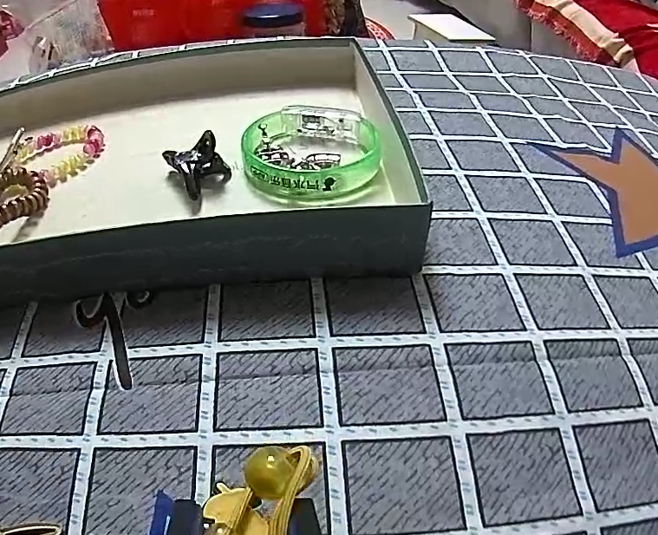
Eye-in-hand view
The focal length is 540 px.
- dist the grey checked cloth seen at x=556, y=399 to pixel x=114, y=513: 161 mm.
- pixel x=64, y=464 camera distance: 158 mm.
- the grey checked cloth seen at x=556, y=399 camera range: 182 mm.
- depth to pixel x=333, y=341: 199 mm.
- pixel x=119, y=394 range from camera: 180 mm.
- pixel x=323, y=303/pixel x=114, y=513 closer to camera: Pixel x=114, y=513.
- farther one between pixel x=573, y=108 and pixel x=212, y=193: Pixel x=573, y=108.
